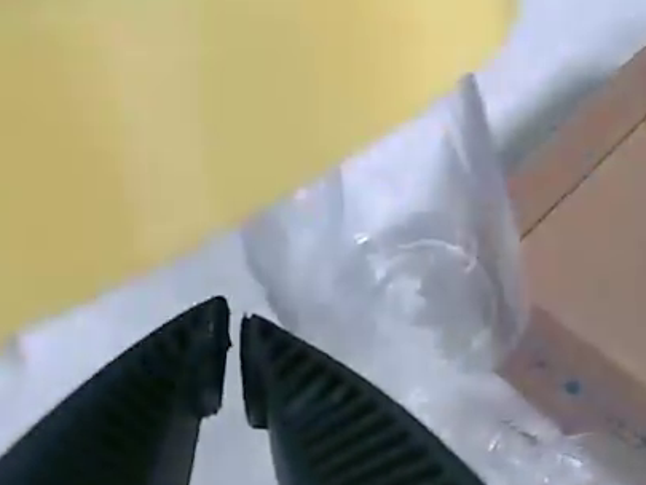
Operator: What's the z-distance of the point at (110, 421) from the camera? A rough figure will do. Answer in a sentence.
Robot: Relative to the camera, the point at (110, 421) sits at a depth of 10 cm.
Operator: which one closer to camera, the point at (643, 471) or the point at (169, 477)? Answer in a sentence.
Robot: Looking at the point at (643, 471) and the point at (169, 477), the camera sits closer to the point at (169, 477).
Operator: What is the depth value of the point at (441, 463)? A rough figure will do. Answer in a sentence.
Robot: The camera's distance to the point at (441, 463) comes out to 9 cm.
